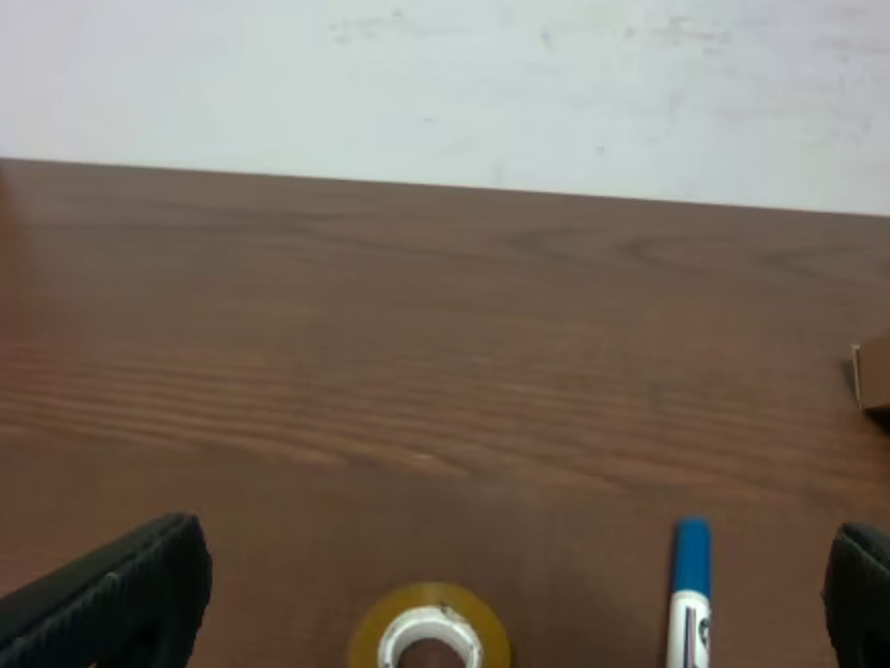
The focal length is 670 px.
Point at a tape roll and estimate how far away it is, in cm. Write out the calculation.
Pixel: (435, 611)
Opposite edges: (354, 634), (505, 634)
Size in pixels = 505 - 354 = 151 px
Actual size: about 5.3 cm
Depth = focal length * actual size / size in pixels = 670 * 5.3 / 151 = 23.5 cm
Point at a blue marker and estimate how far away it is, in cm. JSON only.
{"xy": [690, 601], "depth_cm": 24.9}
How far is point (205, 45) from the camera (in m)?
0.56
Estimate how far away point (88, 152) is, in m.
0.63
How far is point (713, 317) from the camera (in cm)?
44.0
